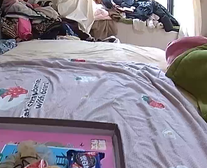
Is the spot at pixel x=24, y=22 or is the spot at pixel x=131, y=105 the farther one from the camera?
Answer:
The spot at pixel x=24, y=22, by depth.
What's the depth to the spot at pixel x=51, y=26? I need it in m.
Answer:
1.85m, roughly.
1.7m: is the spot at pixel x=125, y=17 farther than that from the camera? (Y/N)
Answer:
Y
Who's closer to the camera, the spot at pixel x=90, y=46 or the spot at pixel x=82, y=88?
Answer:
The spot at pixel x=82, y=88, I think.
